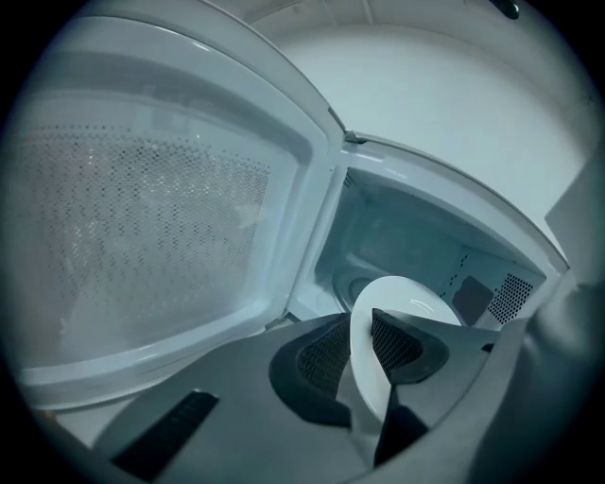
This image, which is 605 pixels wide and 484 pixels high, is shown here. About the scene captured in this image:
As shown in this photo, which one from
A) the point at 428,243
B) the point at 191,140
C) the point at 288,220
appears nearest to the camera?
the point at 191,140

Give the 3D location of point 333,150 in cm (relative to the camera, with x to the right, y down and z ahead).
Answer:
(2.5, -8.3, 11.7)

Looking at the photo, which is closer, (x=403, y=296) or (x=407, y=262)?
(x=403, y=296)

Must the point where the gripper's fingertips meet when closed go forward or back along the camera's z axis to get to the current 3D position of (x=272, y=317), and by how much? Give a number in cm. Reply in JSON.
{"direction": "forward", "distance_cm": 6.5}

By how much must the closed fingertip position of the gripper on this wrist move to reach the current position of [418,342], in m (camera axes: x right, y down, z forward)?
(0.047, -0.003, -0.059)

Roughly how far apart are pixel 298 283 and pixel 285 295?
0.074 ft

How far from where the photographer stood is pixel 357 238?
0.400 meters

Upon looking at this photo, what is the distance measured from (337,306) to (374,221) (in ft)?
0.890

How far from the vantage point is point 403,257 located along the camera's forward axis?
34.9 centimetres

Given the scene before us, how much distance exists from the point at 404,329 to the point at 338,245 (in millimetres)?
297

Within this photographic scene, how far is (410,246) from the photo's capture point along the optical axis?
1.099ft

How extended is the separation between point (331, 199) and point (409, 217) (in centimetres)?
29.7

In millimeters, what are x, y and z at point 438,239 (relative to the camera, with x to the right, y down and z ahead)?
(341, -5, 293)

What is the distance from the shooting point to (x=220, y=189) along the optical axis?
0.237 ft

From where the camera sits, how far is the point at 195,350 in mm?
90

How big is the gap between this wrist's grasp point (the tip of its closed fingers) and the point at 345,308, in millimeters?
114

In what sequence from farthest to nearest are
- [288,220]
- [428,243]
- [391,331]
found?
[428,243] > [288,220] > [391,331]

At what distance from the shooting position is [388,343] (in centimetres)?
7.8

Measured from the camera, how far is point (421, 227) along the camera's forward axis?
12.31 inches

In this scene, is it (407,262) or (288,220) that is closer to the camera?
(288,220)

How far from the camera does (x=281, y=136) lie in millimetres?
79

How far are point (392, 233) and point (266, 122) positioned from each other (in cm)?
39.0

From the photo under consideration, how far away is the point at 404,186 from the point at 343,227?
0.711ft

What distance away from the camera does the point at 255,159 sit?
7.8cm

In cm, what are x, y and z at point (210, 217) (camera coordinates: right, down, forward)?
(-5.7, -1.4, 7.5)

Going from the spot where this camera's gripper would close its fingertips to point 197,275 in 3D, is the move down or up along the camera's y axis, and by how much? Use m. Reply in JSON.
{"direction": "up", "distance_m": 0.030}

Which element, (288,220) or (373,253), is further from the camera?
(373,253)
